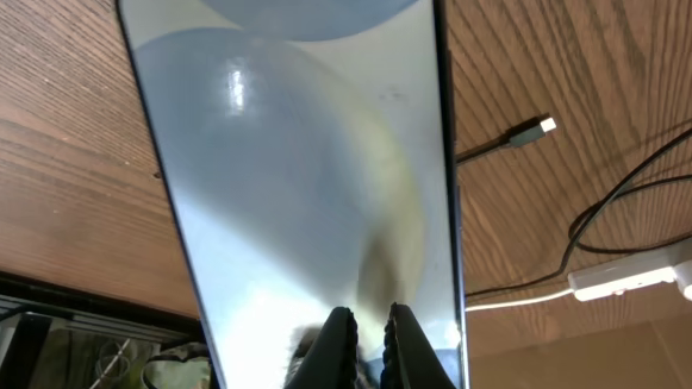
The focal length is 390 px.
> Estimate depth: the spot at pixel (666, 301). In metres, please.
0.624
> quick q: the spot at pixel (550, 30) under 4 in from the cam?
No
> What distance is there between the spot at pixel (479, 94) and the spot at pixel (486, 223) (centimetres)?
16.0
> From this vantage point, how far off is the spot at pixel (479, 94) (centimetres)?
21.3
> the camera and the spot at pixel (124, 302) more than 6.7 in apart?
Yes
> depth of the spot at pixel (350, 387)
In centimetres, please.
6.6
